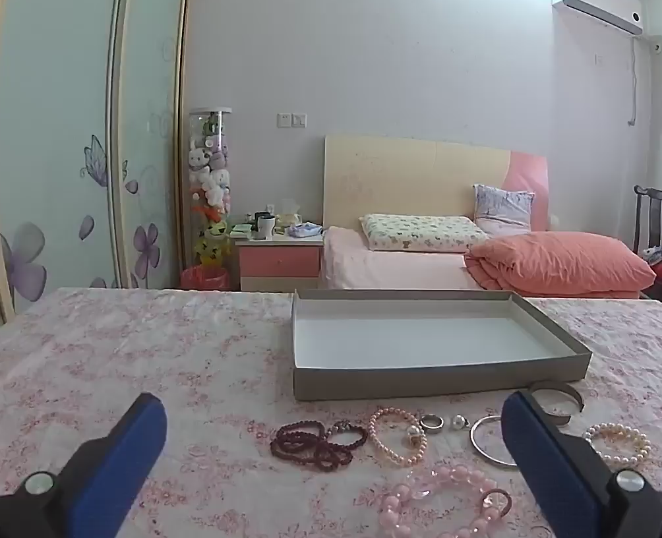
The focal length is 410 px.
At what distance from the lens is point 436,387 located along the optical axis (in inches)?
14.35

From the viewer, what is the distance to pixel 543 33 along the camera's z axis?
2.201 m

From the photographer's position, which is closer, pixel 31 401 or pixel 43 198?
pixel 31 401

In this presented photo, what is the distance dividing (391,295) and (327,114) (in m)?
2.007

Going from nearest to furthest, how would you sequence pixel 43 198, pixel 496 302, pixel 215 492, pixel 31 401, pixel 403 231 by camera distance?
pixel 215 492 < pixel 31 401 < pixel 496 302 < pixel 43 198 < pixel 403 231

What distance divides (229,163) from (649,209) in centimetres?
283.0

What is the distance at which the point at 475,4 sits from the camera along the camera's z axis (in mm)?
2137

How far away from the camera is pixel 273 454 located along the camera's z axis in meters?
0.288

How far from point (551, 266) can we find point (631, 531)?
1450mm

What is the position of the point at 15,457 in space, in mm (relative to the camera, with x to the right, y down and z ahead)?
(-263, 152, 231)

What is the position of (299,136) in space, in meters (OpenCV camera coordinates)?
(-0.192, -0.798, 2.342)

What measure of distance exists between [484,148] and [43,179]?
7.739ft

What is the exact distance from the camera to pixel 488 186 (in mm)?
2351

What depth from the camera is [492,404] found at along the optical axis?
0.354m

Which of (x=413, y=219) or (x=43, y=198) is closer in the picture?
(x=43, y=198)

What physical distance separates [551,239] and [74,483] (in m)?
1.686

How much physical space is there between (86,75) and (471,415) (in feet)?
5.188

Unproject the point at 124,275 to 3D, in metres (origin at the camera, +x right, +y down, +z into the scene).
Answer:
(-0.898, 0.023, 1.607)

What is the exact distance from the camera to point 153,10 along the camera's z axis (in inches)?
62.98

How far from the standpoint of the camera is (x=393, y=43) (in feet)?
7.236

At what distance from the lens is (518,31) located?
2.198 m

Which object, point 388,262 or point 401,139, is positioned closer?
point 388,262

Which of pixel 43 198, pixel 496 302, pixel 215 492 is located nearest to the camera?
pixel 215 492
